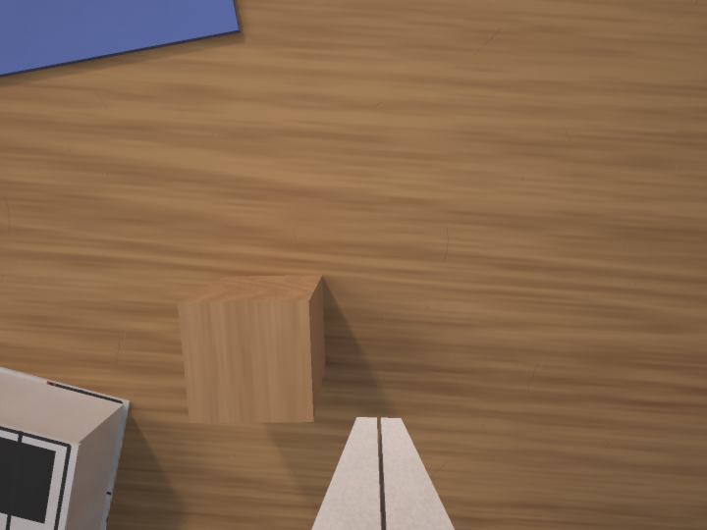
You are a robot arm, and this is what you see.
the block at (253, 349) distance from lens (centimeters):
10.4
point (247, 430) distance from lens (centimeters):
14.9
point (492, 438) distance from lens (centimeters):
14.8
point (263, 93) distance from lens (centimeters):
12.7
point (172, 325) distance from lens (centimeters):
14.2
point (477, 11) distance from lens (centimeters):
12.2
